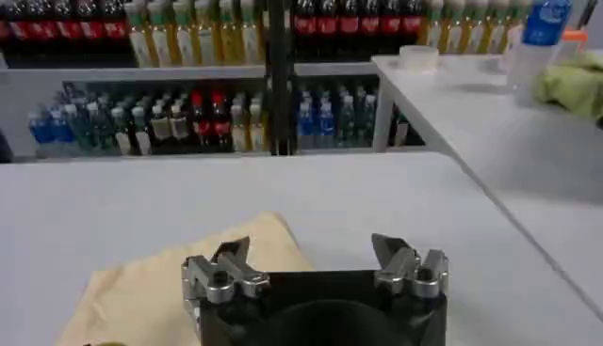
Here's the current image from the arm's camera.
[INFO] camera depth of point (x=432, y=188): 0.354 m
[INFO] point (x=589, y=282)-point (x=464, y=215) closer to camera: point (x=589, y=282)
[INFO] point (x=501, y=263) camera range: 0.263 m
